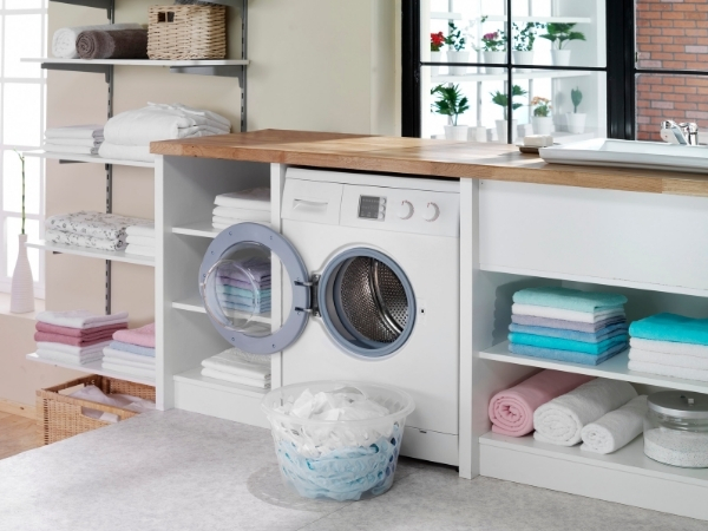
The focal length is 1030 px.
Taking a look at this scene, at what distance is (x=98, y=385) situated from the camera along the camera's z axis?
4.47 meters

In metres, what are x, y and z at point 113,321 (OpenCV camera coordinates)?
(-1.00, 0.23, 4.31)

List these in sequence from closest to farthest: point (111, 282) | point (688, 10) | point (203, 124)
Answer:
point (688, 10)
point (203, 124)
point (111, 282)

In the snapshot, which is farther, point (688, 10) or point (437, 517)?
point (688, 10)

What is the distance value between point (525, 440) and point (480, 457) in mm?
141

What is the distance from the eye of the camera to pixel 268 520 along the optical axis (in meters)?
2.72

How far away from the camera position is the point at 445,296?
298 centimetres

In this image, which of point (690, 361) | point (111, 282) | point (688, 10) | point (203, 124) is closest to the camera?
point (690, 361)

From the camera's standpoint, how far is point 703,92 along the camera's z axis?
10.9 feet

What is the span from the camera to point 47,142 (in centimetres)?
426

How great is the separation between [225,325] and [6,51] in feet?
8.68

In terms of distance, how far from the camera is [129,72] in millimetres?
4473

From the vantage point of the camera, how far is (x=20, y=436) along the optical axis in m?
4.75

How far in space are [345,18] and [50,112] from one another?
165 cm

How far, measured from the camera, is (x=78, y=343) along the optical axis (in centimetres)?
416

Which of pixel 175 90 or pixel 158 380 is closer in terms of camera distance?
pixel 158 380

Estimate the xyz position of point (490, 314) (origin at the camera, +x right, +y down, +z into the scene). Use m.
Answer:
(0.40, 0.14, 3.04)

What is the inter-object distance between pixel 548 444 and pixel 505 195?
2.39 feet

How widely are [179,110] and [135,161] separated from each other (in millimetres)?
262

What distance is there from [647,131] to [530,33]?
0.56 meters

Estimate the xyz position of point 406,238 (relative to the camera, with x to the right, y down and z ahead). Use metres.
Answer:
(0.15, -0.08, 3.03)

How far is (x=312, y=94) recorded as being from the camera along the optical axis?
13.0 feet

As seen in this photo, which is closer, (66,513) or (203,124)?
(66,513)
